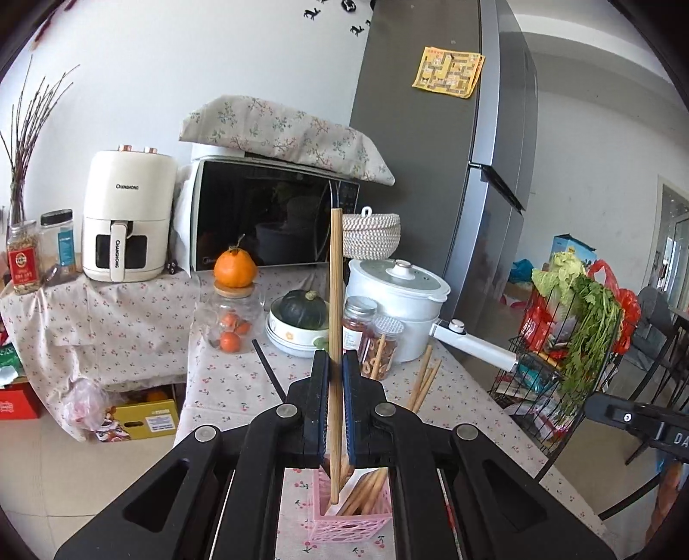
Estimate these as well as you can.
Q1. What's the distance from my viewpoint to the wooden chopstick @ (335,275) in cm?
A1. Roughly 14.9 centimetres

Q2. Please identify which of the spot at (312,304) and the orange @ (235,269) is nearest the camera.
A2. The orange @ (235,269)

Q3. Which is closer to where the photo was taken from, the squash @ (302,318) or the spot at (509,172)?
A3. The squash @ (302,318)

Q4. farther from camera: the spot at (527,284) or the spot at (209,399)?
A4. The spot at (527,284)

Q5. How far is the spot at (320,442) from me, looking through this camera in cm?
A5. Roughly 6.6 centimetres

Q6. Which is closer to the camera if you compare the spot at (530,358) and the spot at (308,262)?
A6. The spot at (530,358)

